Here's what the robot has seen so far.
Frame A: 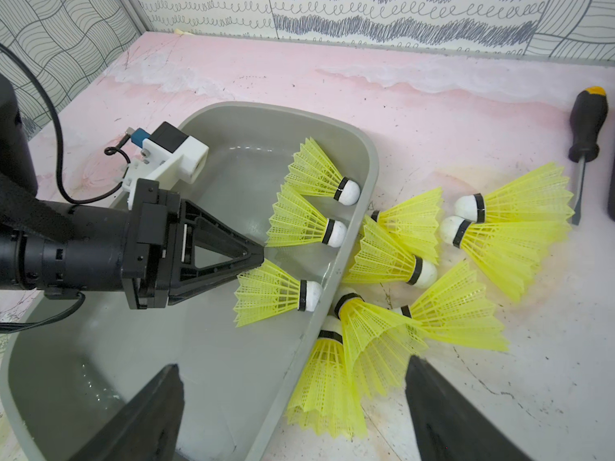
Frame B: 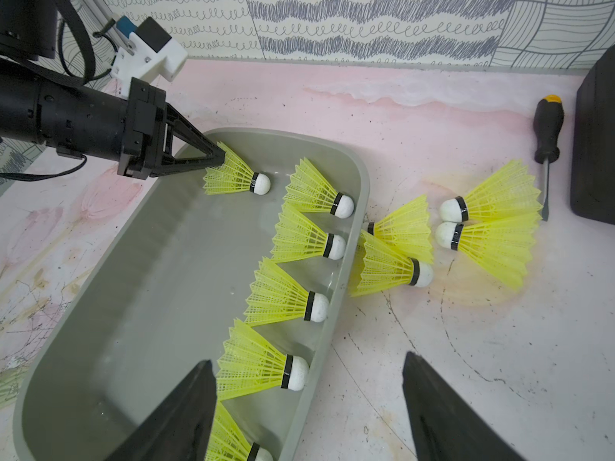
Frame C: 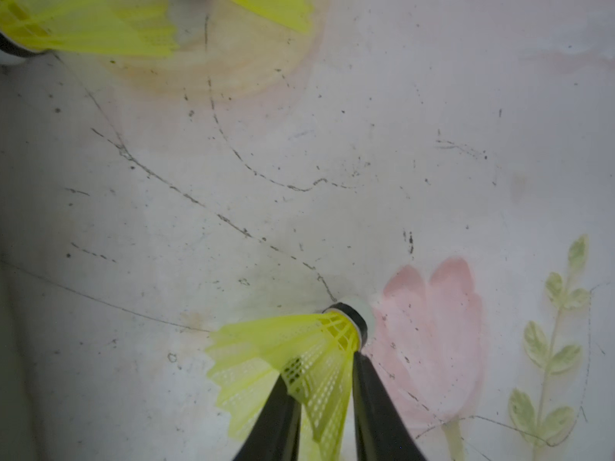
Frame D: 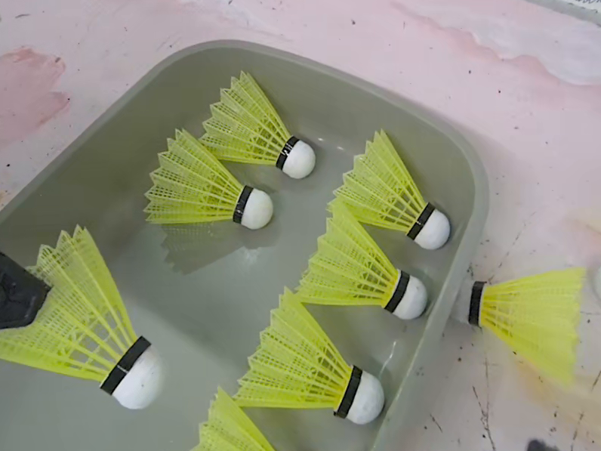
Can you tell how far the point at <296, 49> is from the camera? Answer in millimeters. 457 mm.
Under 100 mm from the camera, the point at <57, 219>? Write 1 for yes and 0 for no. 0
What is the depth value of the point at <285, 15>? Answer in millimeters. 481 mm.
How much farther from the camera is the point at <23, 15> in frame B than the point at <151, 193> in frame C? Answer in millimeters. 39 mm.
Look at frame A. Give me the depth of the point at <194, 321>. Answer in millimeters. 275 mm.
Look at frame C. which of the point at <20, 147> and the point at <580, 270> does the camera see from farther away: The point at <580, 270>.
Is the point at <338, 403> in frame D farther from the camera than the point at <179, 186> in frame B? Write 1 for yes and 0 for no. 0
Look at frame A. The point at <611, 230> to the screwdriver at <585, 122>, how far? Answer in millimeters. 107 mm.
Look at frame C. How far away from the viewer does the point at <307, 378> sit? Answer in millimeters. 86 mm.
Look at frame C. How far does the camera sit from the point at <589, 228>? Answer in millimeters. 174 mm.
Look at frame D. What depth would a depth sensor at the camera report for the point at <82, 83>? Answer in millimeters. 463 mm.
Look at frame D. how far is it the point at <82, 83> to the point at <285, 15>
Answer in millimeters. 192 mm.
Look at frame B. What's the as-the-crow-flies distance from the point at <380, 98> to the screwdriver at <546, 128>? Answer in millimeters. 208 mm.
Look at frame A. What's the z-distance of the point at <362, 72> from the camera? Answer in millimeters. 416 mm.
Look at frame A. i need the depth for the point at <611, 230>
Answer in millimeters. 257 mm.
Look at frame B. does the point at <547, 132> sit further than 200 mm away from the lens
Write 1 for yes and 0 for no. 1
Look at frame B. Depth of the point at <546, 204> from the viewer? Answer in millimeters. 271 mm.
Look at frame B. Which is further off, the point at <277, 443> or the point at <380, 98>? The point at <380, 98>.
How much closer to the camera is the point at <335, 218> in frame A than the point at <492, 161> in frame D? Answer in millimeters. 76 mm.
